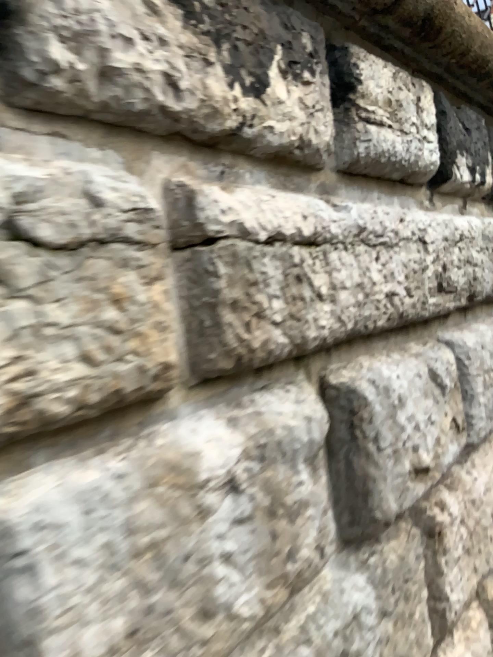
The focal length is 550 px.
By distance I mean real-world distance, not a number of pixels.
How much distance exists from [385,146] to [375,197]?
0.15 m

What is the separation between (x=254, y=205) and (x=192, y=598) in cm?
68

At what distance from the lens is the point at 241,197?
41.0 inches

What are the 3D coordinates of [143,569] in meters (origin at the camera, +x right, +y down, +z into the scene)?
(-0.14, 0.35, 0.77)

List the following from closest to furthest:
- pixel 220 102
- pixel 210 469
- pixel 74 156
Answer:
pixel 74 156
pixel 210 469
pixel 220 102

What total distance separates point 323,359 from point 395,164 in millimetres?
628

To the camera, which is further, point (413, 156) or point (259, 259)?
point (413, 156)

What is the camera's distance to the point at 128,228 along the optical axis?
80 cm

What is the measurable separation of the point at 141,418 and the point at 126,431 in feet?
0.14

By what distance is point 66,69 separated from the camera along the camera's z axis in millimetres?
770

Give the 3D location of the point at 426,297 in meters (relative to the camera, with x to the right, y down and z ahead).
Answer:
(0.54, -0.07, 1.65)

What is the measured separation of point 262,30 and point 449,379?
3.72ft

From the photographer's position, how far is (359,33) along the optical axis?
1571 mm

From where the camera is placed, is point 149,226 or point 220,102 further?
point 220,102

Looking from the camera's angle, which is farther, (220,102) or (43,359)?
(220,102)

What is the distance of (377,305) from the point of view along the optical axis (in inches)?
55.4

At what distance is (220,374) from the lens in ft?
3.34

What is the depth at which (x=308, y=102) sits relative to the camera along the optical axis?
4.04 feet

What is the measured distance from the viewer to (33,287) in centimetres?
68

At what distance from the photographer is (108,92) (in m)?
0.82

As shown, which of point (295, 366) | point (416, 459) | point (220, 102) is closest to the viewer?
point (220, 102)

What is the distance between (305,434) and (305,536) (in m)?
0.20

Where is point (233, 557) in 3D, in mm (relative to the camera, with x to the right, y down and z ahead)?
(-19, 390, 914)
